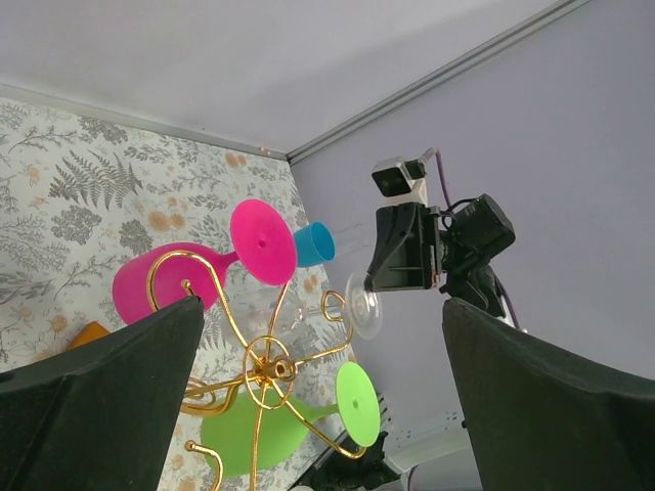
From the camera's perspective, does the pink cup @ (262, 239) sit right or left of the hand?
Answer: left
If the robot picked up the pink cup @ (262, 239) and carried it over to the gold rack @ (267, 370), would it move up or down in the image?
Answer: down
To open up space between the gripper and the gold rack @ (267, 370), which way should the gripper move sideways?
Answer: right
